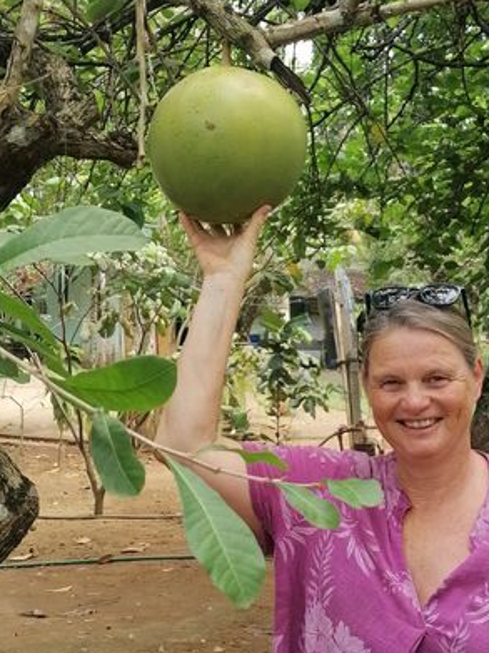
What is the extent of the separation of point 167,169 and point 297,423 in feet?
39.1

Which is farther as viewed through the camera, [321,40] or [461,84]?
[461,84]

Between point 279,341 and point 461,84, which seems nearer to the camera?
point 461,84

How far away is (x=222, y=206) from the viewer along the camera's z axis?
1.39 metres

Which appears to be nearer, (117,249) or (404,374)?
(117,249)

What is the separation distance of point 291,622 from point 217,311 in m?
0.50

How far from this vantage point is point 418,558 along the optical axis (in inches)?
61.3

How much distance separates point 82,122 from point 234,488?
2.58 feet

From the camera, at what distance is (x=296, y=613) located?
64.1 inches

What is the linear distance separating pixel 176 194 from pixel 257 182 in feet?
0.37

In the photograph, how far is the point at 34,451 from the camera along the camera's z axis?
1069 centimetres

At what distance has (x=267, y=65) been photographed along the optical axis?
1358 mm

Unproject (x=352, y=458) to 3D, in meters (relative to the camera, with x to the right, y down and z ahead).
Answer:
(0.17, 0.20, 1.62)

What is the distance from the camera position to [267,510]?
5.41 feet

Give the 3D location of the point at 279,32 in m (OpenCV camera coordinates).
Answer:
(0.05, -0.41, 1.45)

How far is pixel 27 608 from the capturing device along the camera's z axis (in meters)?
5.57

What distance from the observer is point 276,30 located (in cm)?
146

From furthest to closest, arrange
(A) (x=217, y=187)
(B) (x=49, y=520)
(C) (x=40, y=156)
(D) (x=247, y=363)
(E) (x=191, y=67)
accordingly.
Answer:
(D) (x=247, y=363) > (B) (x=49, y=520) > (E) (x=191, y=67) > (C) (x=40, y=156) > (A) (x=217, y=187)

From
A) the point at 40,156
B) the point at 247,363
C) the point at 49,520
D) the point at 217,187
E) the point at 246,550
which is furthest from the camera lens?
the point at 247,363

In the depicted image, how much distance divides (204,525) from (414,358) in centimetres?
82

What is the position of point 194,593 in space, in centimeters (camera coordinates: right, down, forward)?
(-27, 146, 587)

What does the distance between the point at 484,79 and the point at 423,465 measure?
12.2 feet

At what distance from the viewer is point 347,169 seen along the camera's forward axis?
543 centimetres
